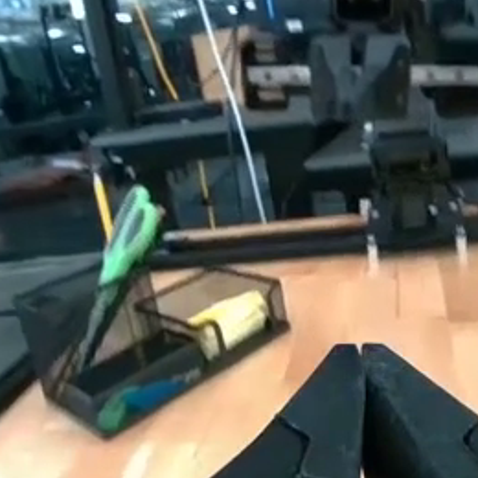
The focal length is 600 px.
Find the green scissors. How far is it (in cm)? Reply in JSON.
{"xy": [138, 216], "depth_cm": 49.9}
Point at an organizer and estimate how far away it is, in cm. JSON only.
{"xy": [159, 353], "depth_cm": 52.1}
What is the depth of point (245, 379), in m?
0.507
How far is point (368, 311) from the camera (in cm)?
59.6
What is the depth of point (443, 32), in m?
0.424
